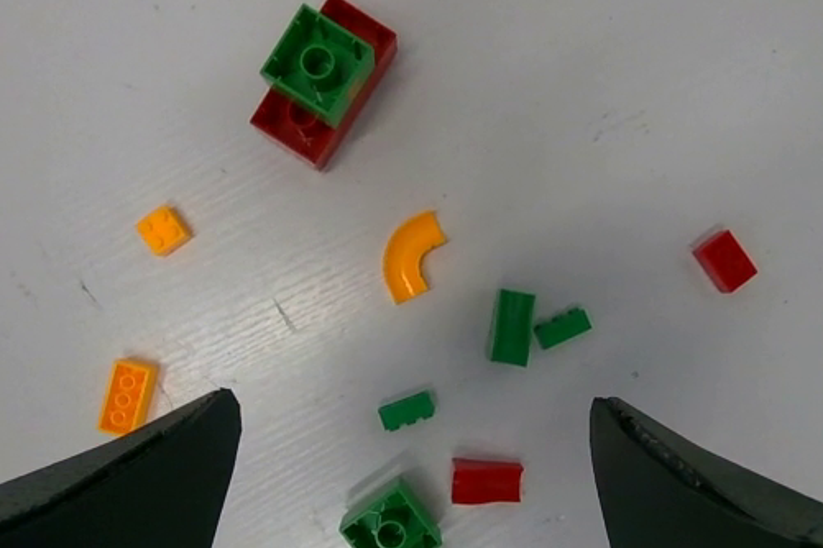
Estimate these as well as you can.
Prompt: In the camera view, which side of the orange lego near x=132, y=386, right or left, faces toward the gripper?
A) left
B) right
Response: B

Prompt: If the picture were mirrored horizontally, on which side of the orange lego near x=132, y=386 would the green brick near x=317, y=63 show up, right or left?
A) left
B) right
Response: A

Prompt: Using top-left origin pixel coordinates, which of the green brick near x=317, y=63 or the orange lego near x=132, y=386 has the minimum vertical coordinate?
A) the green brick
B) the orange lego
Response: A

